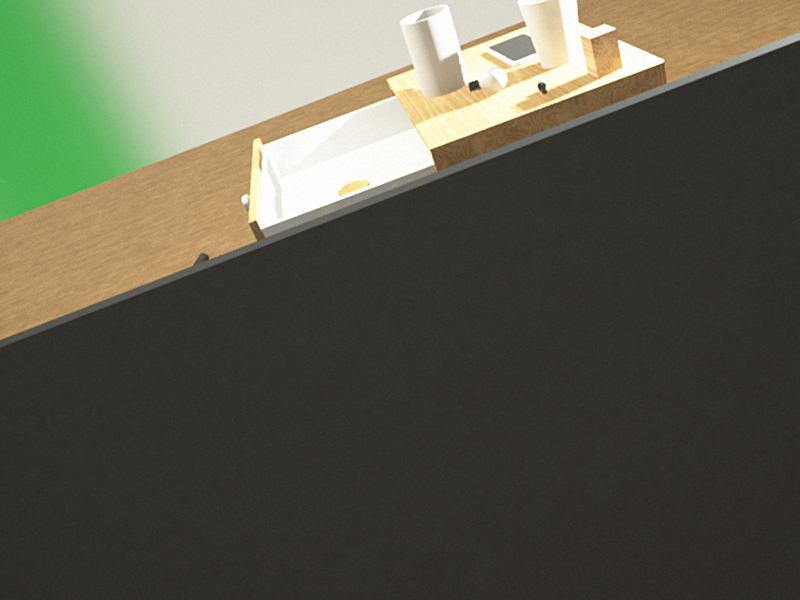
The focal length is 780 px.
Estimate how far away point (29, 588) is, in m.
0.957
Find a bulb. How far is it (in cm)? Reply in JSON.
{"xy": [489, 80], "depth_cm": 110.4}
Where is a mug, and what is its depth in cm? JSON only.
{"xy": [435, 51], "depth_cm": 116.0}
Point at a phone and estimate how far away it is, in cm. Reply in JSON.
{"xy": [515, 50], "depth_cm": 124.4}
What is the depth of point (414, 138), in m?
1.356
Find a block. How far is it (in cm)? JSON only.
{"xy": [601, 51], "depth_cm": 102.0}
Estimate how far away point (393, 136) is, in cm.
140.2
